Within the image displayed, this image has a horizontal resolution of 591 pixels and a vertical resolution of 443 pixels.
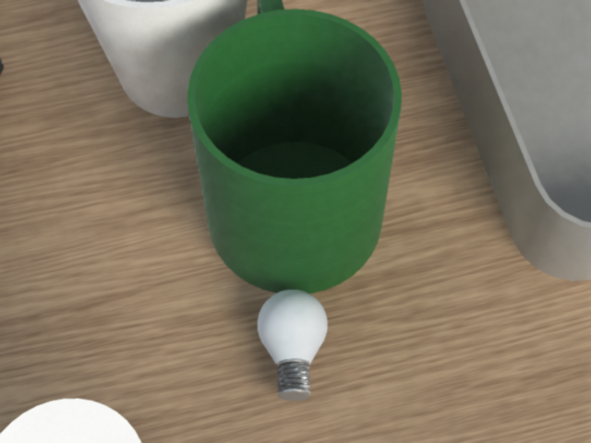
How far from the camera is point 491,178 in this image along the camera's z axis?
18.56 inches

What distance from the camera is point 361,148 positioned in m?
0.46

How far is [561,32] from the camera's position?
1.680 ft

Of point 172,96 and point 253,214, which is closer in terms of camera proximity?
point 253,214

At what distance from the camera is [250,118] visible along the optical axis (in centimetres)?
45.2

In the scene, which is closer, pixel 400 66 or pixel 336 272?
pixel 336 272

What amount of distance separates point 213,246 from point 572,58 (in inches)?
8.11

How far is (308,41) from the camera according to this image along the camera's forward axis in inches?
16.18

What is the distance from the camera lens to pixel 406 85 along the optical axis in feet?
1.64

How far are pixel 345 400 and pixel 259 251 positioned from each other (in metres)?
0.07

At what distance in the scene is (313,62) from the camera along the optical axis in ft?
1.39

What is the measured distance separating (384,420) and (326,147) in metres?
0.14

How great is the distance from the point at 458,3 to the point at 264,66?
10.4 centimetres

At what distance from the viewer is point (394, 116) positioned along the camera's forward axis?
37.4 cm

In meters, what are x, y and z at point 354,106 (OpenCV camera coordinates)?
(0.026, -0.050, 0.436)

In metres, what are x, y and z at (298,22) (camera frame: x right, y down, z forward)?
(0.001, -0.080, 0.401)
